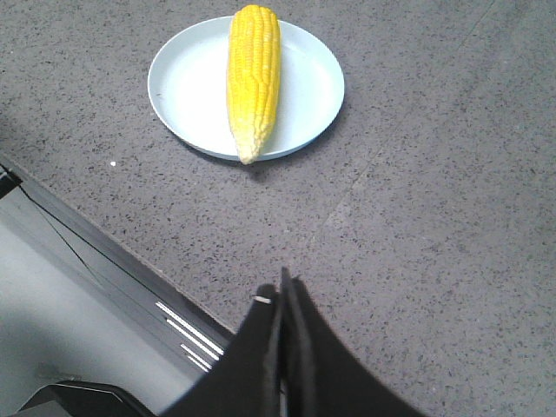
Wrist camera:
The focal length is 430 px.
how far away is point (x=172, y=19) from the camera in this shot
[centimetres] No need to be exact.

47

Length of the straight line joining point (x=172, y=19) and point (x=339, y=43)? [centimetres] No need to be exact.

18

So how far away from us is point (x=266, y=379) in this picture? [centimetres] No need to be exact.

7

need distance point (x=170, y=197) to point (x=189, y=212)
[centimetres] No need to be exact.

2

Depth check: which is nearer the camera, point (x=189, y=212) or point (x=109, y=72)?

point (x=189, y=212)

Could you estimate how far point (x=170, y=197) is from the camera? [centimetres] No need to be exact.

35

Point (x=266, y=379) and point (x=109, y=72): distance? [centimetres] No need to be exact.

42

